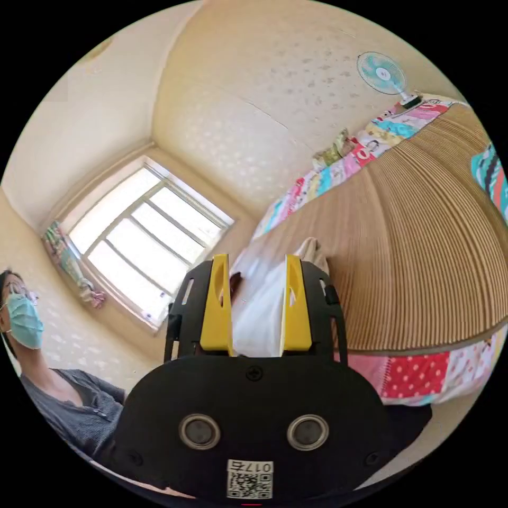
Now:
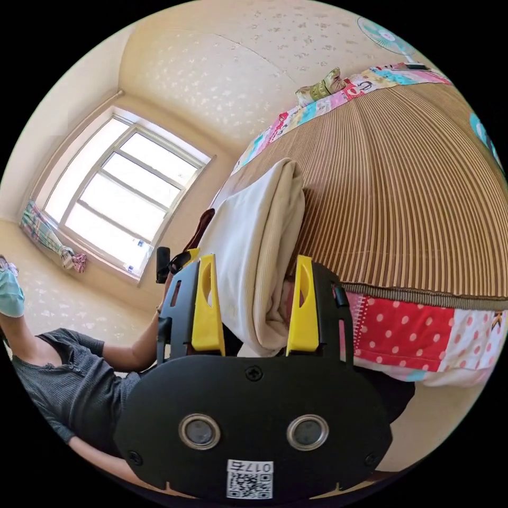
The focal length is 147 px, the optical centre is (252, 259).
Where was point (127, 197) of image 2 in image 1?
[153, 247]
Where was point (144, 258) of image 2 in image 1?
[163, 309]
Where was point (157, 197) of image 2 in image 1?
[182, 252]
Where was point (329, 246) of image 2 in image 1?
[362, 323]
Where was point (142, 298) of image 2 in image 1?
[156, 347]
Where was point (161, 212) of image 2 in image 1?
[185, 267]
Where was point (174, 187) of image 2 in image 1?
[198, 244]
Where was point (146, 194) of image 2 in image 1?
[172, 248]
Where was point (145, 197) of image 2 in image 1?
[170, 250]
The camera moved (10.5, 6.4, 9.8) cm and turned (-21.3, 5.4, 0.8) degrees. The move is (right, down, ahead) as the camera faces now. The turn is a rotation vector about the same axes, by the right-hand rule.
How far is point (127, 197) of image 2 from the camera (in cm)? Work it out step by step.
In image 1: (153, 247)
Lens distortion: too large to triangulate
Estimated depth ≈ 195.5 cm
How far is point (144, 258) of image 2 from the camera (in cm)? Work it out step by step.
In image 1: (163, 309)
Lens distortion: too large to triangulate
Estimated depth ≈ 214.9 cm
